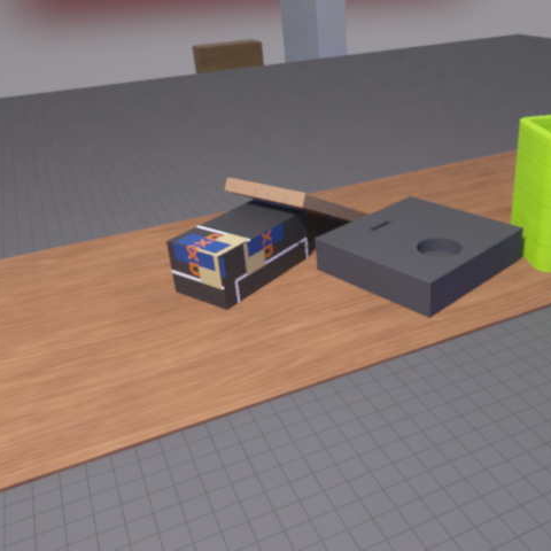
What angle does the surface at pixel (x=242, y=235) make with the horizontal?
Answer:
1 degree
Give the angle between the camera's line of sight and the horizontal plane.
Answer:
27 degrees
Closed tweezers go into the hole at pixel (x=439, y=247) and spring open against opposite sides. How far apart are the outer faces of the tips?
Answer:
0.029 m
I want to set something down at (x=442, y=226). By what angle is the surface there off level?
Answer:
0 degrees
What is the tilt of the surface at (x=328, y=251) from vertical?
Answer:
0 degrees
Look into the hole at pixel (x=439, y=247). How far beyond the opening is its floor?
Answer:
0.010 m
